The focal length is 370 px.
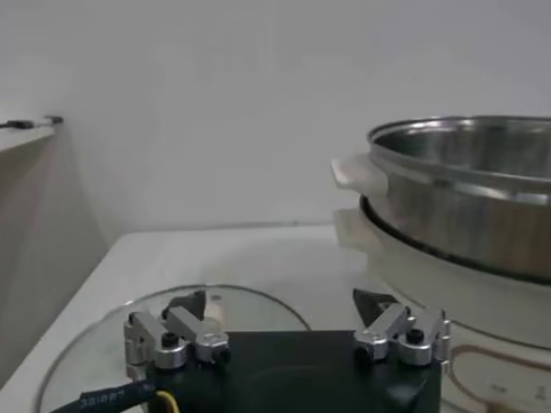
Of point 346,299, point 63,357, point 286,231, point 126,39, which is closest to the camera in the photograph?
point 63,357

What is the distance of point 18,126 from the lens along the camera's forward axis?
0.56 meters

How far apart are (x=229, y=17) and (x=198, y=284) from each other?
0.42 meters

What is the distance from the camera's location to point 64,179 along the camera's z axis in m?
0.67

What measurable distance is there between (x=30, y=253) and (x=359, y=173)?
696mm

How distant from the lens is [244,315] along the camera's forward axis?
46.2cm

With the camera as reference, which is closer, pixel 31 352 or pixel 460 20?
pixel 31 352

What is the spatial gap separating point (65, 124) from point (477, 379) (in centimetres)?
69.3

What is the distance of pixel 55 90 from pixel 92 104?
0.07 m

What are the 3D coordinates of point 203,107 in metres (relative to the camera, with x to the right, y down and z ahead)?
(-0.125, -0.172, 0.636)

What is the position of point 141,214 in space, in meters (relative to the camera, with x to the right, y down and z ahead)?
(-0.259, 0.016, 0.704)

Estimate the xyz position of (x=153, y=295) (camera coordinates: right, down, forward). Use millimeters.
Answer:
(-172, 125, 509)

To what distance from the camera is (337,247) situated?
635 millimetres

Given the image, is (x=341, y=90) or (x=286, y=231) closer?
(x=341, y=90)

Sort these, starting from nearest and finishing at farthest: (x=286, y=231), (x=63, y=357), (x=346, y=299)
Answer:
1. (x=63, y=357)
2. (x=346, y=299)
3. (x=286, y=231)

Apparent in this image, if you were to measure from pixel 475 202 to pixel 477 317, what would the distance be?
95 millimetres

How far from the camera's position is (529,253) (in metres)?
0.25

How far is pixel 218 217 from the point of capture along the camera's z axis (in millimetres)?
713

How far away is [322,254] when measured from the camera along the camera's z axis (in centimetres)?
61.4

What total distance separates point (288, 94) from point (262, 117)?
60mm

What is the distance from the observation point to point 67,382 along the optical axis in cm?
37.1

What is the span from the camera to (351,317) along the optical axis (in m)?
0.46

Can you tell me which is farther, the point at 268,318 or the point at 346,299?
the point at 346,299
